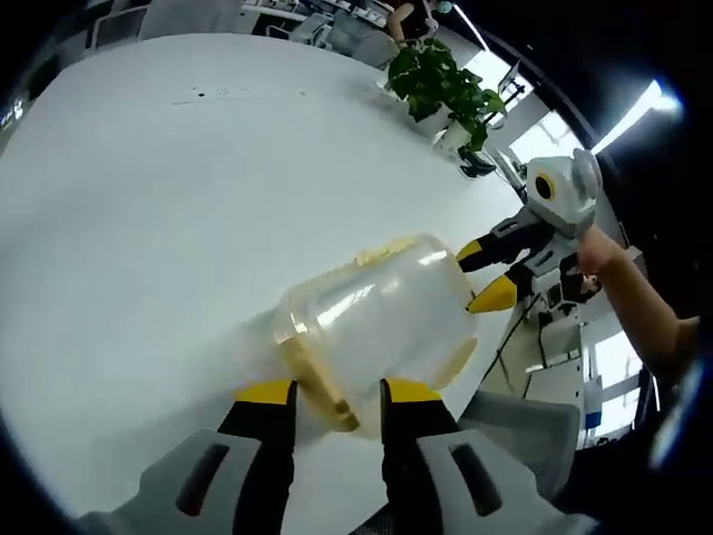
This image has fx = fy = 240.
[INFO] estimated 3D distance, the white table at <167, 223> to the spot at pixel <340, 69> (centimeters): 77.2
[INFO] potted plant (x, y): <441, 88>
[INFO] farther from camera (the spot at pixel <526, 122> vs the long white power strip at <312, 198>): Can't see any long white power strip
